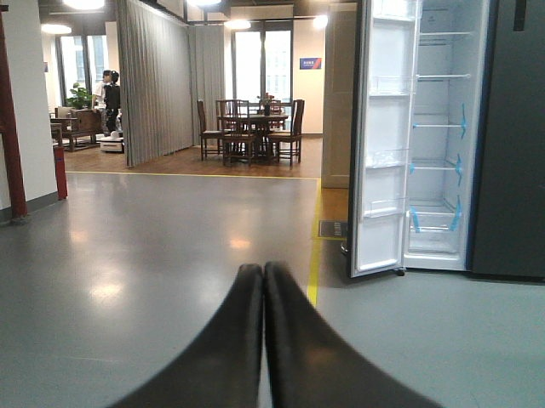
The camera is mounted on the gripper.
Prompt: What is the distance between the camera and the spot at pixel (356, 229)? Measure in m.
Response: Roughly 2.280 m.

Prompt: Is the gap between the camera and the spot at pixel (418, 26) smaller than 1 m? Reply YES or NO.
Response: NO.

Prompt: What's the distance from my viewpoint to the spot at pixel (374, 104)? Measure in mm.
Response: Roughly 2182 mm.

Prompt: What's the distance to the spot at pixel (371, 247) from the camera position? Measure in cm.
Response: Roughly 235.8 cm.

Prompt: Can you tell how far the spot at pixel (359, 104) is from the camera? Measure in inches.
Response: Roughly 84.7 in.

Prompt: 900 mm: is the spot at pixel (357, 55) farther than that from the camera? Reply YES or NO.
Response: YES.

